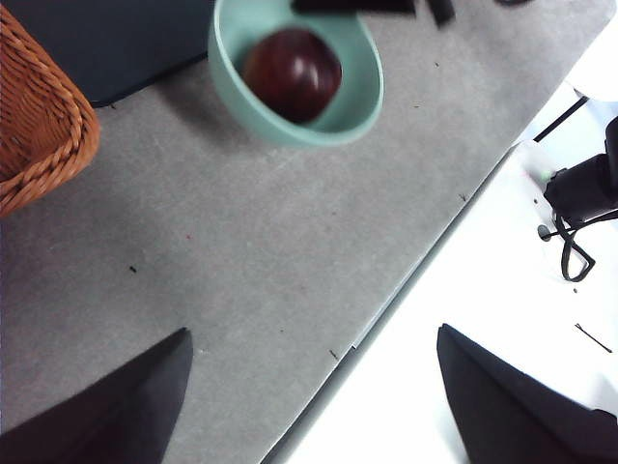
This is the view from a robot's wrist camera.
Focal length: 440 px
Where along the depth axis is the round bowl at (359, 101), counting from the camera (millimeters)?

336 millimeters

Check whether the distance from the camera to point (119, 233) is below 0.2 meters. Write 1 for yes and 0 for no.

0

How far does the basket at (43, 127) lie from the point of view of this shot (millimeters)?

261 millimeters

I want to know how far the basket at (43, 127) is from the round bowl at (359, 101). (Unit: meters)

0.212 meters

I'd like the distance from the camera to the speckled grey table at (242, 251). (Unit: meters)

0.333 meters

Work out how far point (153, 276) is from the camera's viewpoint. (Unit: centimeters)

30.0 centimeters

